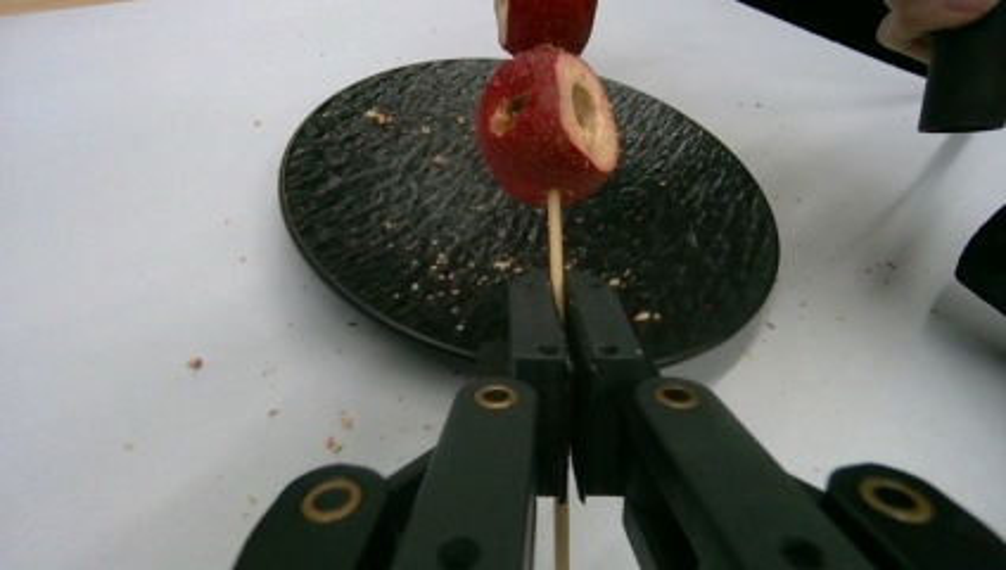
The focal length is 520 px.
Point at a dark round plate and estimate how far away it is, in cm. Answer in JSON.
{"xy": [414, 236], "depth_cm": 20.0}
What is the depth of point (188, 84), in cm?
27.5
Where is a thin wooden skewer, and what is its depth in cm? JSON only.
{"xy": [556, 281], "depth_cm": 10.2}
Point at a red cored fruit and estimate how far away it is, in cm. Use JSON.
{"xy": [546, 117], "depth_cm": 9.1}
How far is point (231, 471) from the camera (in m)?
0.14
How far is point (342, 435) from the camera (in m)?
0.15
